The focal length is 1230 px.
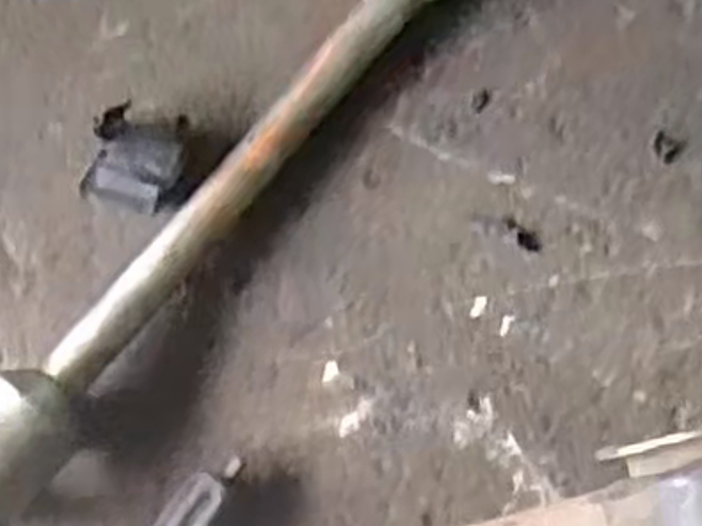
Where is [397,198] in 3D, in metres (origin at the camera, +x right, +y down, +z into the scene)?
(0.023, -0.032, 0.616)

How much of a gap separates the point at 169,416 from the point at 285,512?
71 millimetres

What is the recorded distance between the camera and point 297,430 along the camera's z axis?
1.917 feet

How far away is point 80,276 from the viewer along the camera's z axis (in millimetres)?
595

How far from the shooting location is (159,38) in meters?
0.628

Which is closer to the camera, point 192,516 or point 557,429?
point 192,516

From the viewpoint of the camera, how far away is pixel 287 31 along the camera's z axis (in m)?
0.635

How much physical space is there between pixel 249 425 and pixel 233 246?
8.9 centimetres

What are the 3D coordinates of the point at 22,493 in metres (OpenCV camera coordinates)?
(-0.144, 0.101, 0.526)

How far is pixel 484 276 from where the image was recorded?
610 mm

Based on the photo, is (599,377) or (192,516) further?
(599,377)

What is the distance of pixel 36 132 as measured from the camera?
2.001ft

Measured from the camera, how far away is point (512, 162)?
2.053ft

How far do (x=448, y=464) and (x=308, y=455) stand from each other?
0.067 m

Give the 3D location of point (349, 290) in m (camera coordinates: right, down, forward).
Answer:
(-0.001, 0.013, 0.602)

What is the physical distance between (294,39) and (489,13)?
0.337 feet

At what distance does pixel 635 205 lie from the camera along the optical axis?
2.056 feet

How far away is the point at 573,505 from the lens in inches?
13.85

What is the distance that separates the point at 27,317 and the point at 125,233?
6.3 cm

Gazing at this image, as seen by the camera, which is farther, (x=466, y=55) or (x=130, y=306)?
(x=466, y=55)

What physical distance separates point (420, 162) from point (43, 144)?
0.621ft
